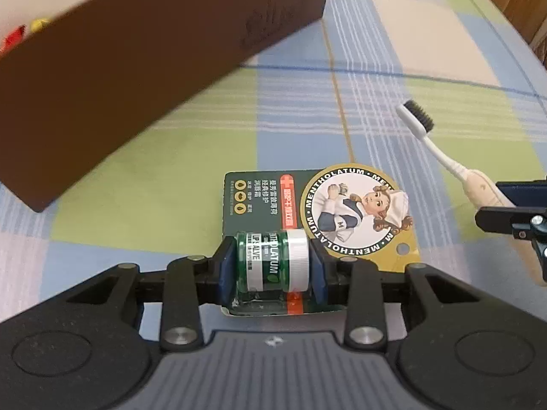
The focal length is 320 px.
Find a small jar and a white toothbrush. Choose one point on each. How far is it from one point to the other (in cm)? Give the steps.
Small jar: at (272, 260), depth: about 12.4 cm
White toothbrush: at (480, 189), depth: about 17.0 cm
Offset in the image plane: about 13.2 cm
Depth offset = 17.0 - 12.4 = 4.6 cm
Distance = sqrt(offset in the image plane^2 + depth offset^2) = sqrt(13.2^2 + 4.6^2) = 14.0 cm
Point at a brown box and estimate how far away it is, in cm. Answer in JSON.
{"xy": [40, 112], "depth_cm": 14.2}
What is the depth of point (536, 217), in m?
0.131
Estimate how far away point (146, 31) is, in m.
0.169
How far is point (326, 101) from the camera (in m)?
0.266
